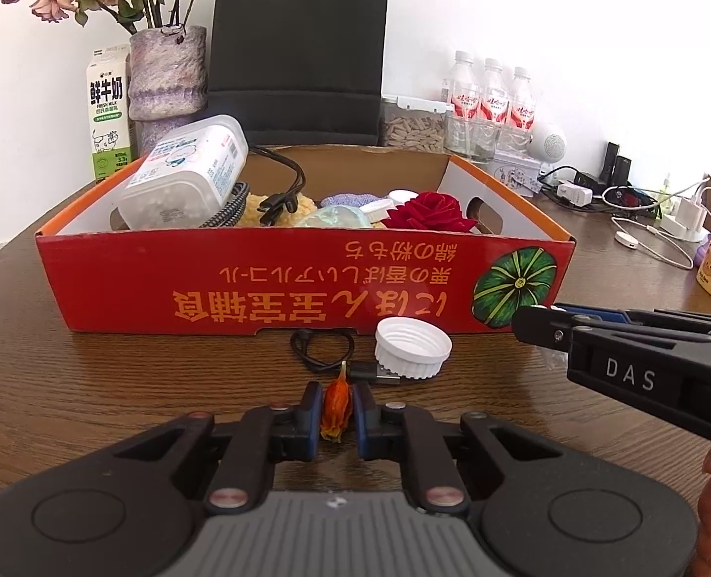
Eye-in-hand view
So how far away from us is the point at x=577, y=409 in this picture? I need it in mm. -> 176 millimetres.
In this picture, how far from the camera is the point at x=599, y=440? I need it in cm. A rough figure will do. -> 16 centimetres.
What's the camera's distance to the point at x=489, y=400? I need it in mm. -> 181 millimetres.
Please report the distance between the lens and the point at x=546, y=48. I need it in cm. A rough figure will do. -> 54 centimetres.
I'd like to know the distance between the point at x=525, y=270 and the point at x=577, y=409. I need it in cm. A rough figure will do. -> 9 centimetres.
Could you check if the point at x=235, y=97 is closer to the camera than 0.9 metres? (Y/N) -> Y.
